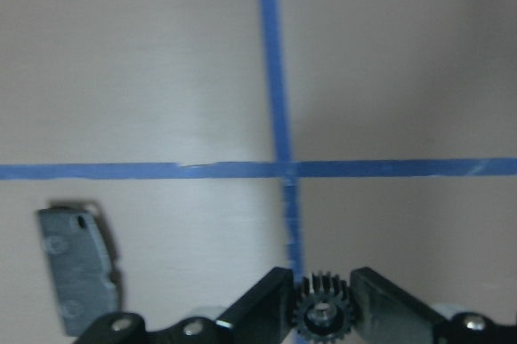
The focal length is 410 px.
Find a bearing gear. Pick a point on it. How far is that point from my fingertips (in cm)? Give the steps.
Where the fingertips would meet: at (319, 279), depth ~ 16.0 cm
Bearing gear: at (323, 315), depth ~ 14.3 cm
Forward = object depth - fingertip depth = 14.3 - 16.0 = -1.7 cm
Right of the fingertips ~ 0.0 cm
Down from the fingertips ~ 0.6 cm
Distance = sqrt(forward**2 + right**2 + down**2) = sqrt((-1.7)**2 + 0.0**2 + 0.6**2) = 1.8 cm
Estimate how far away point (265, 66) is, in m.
0.22
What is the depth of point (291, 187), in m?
0.24
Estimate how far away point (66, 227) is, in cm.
25.0
